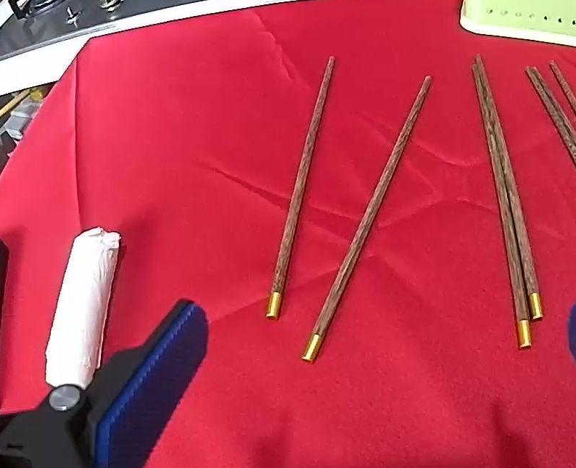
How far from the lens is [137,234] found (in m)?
0.331

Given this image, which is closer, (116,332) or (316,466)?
(316,466)

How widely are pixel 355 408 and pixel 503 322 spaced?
96 millimetres

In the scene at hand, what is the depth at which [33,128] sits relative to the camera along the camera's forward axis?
1.502 feet

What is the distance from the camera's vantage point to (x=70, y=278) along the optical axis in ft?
0.921

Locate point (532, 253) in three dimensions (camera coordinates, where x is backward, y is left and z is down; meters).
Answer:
(-0.246, -0.149, 0.015)

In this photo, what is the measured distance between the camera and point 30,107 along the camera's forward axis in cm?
91.5

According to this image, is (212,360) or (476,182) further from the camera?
(476,182)

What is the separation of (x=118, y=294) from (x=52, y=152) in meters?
0.212

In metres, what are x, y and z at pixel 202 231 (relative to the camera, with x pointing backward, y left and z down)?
(-0.318, 0.062, -0.001)

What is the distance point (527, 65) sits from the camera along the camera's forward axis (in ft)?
1.104

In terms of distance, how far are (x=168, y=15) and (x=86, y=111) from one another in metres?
0.180

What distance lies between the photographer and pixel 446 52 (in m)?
0.367

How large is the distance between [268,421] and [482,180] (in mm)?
209

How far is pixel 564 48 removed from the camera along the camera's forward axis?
1.113 feet

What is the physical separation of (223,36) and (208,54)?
3.3cm

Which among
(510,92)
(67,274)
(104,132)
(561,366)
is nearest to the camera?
(561,366)

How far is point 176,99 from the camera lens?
415 mm

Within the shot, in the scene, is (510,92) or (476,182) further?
(510,92)

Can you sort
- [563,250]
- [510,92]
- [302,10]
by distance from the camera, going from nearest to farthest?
[563,250]
[510,92]
[302,10]

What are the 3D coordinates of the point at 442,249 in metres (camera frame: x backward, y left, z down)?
(-0.264, -0.094, 0.010)

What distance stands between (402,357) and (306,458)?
0.078 metres

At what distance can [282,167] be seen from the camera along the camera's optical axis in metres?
0.333
